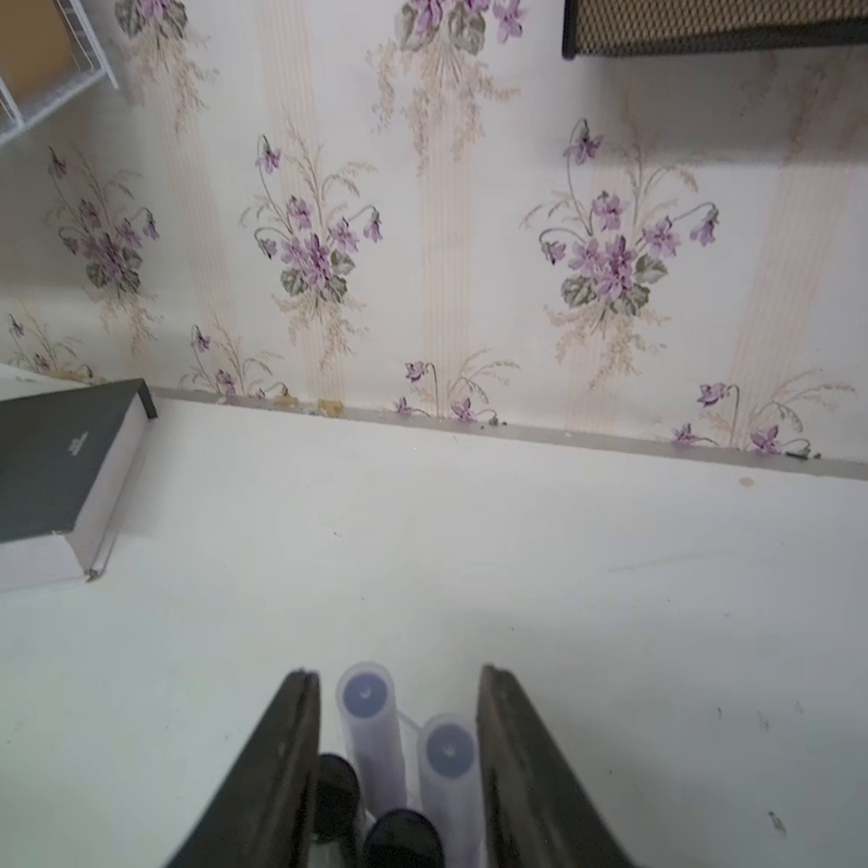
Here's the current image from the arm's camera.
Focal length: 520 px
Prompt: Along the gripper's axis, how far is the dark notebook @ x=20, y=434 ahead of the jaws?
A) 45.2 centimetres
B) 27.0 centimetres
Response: B

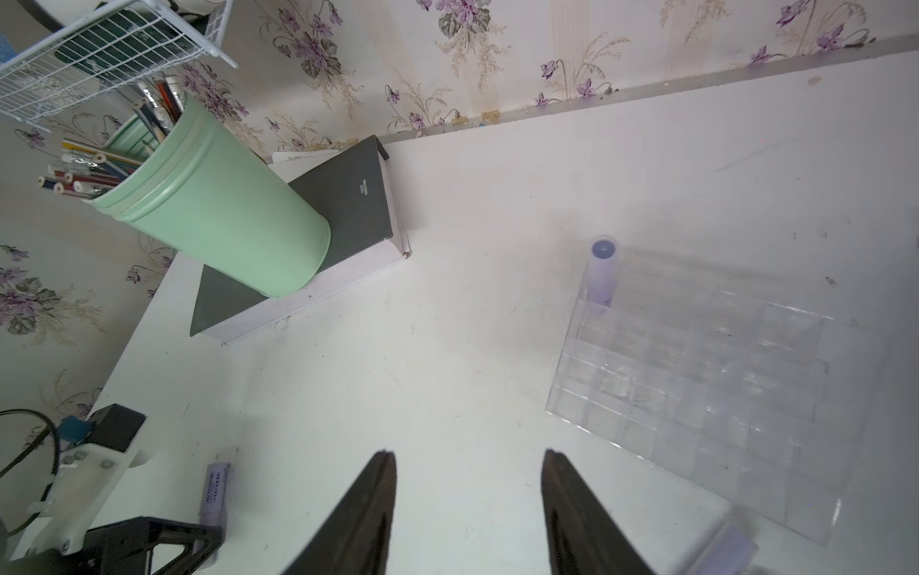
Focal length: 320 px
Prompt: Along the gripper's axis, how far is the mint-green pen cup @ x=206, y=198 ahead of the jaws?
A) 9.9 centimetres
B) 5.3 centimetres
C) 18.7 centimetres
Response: C

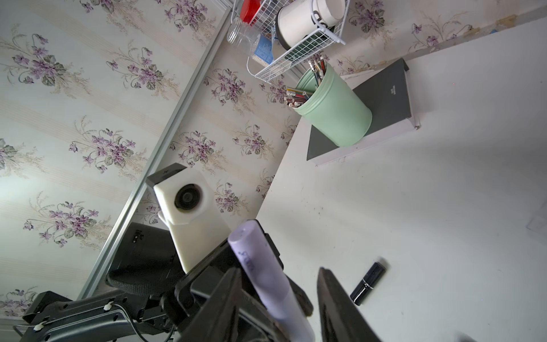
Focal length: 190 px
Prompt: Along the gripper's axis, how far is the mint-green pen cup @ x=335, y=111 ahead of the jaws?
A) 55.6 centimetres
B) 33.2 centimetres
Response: B

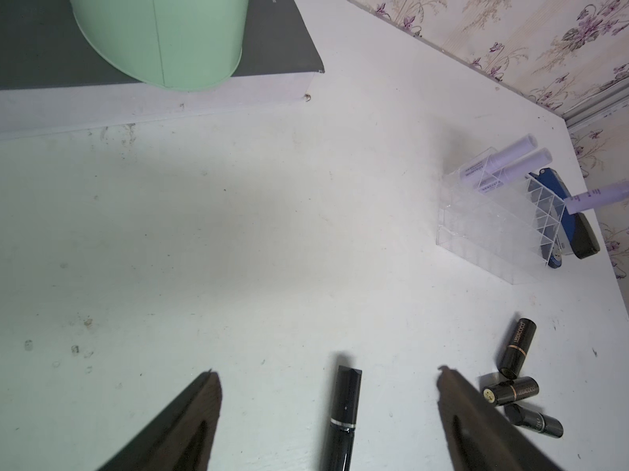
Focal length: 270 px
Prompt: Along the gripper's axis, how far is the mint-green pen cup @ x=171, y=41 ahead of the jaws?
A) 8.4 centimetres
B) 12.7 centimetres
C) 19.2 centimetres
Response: B

